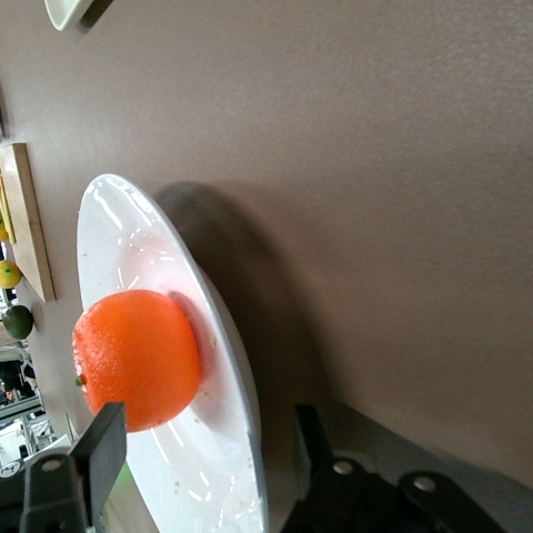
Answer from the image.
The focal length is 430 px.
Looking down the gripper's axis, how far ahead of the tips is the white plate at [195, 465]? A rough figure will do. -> Around 9 cm to go.
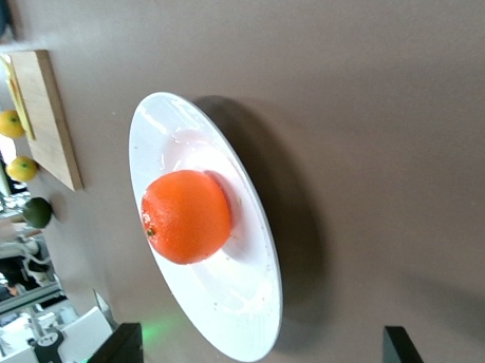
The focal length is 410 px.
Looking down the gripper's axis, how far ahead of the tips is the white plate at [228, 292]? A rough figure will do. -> Around 19 cm to go.
